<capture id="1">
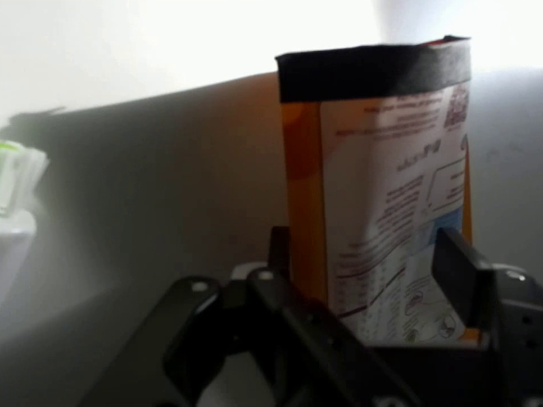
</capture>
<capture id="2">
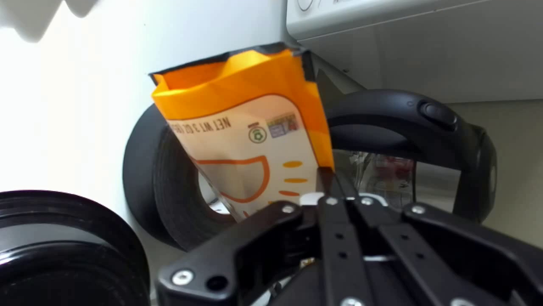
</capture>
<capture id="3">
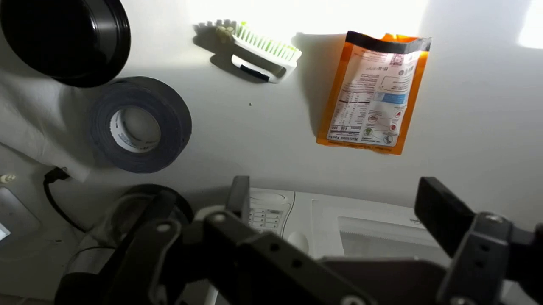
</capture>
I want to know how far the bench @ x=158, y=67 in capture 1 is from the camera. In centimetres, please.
15.0 cm
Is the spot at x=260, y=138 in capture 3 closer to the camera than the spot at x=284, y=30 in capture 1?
nope
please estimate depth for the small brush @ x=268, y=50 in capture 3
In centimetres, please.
45.0 cm
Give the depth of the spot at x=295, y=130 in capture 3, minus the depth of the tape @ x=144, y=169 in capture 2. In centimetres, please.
28.6 cm
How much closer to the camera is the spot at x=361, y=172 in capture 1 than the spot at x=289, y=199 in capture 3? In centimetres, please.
40.6 cm
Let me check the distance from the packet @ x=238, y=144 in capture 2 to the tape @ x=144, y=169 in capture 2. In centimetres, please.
11.6 cm
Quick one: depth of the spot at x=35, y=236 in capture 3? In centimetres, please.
65.1 cm
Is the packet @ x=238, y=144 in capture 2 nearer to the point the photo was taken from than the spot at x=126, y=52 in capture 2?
yep
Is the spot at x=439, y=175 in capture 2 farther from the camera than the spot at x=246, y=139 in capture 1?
yep
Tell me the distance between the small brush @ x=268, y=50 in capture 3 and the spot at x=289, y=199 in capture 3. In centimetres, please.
24.2 cm
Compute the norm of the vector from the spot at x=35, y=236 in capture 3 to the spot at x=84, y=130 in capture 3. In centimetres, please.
28.9 cm
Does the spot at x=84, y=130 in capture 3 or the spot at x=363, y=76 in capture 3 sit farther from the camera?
the spot at x=84, y=130 in capture 3
